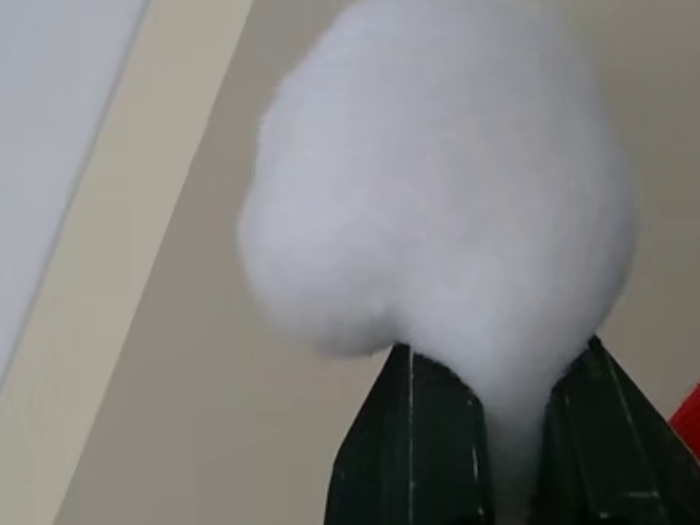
The distance from the camera to the point at 505,493 is 70 mm.
Along the camera's viewing axis, the point at 621,227 is 70 mm out.
The depth of the point at 516,286 is 65 mm.
Seen from the camera, the small white fluffy ball at pixel 436,178 lies at a depth of 68 mm.
